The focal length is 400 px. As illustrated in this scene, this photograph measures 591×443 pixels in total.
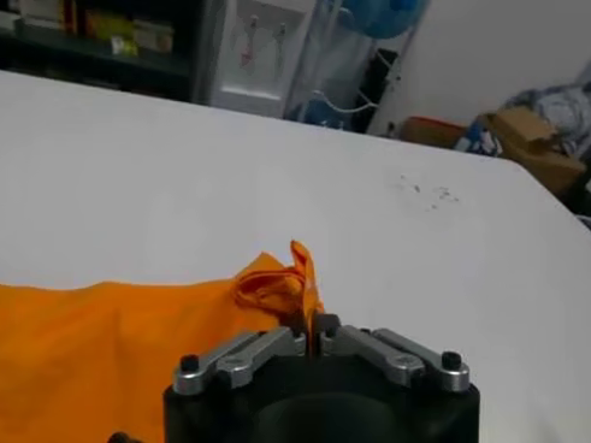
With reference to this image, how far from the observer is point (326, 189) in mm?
540

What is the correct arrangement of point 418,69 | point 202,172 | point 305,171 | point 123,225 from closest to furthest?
point 123,225 < point 202,172 < point 305,171 < point 418,69

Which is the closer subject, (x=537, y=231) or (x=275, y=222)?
(x=275, y=222)

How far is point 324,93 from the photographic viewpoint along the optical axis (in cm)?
197.4

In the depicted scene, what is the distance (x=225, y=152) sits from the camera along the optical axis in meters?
0.53

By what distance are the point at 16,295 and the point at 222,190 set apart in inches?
9.41

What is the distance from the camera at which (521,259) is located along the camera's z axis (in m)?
0.56

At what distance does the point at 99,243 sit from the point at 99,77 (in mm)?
1372

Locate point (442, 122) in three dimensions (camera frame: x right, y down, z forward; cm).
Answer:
(83.7, -56.6, 226.9)

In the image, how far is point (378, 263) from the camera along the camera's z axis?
0.46 metres

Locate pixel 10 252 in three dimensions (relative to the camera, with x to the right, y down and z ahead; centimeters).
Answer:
(-23.9, 2.6, 32.4)

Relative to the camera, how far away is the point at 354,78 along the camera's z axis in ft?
6.44

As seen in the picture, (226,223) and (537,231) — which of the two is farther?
(537,231)

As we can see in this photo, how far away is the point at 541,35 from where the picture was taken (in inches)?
80.76

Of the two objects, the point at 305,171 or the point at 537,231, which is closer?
the point at 305,171

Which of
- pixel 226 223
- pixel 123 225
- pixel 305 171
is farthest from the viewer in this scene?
pixel 305 171

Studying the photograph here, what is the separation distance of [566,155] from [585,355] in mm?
2179

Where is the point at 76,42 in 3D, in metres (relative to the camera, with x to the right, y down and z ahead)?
(-0.784, -0.639, 1.394)

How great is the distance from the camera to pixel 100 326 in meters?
0.28

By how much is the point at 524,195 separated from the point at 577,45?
2006mm

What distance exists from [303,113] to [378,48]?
0.46m

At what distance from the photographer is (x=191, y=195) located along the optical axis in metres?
0.45

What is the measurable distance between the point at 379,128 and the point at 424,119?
259mm
